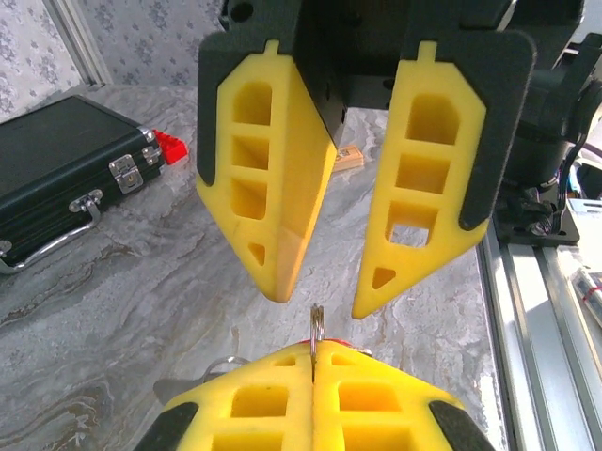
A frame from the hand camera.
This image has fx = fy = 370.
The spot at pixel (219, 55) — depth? 92 mm.
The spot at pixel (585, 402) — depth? 244 mm.
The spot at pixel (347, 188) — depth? 422 mm.
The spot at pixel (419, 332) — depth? 288 mm.
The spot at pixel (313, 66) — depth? 102 mm.
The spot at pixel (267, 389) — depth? 71 mm.
